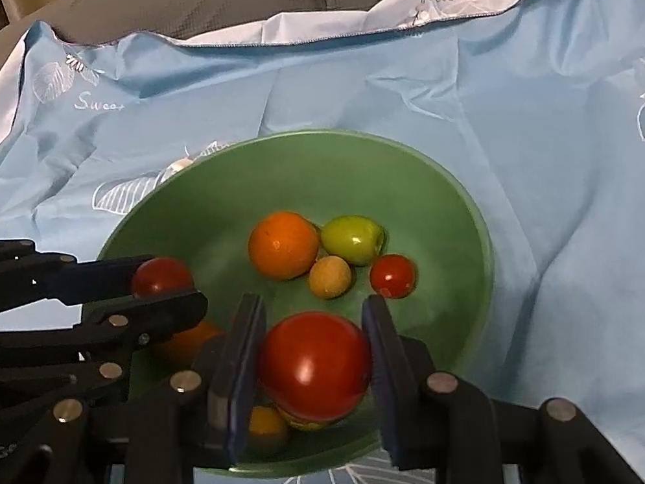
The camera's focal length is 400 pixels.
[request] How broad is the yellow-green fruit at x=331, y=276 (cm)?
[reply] Around 2.8 cm
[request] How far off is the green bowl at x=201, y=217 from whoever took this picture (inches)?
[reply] Around 10.4 in
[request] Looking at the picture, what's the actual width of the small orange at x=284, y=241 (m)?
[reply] Around 0.043 m
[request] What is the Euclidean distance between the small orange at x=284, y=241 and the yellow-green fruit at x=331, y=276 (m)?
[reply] Around 0.036 m
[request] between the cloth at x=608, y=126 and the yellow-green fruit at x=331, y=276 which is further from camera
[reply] The cloth
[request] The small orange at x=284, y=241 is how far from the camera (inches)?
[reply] Around 9.6 in
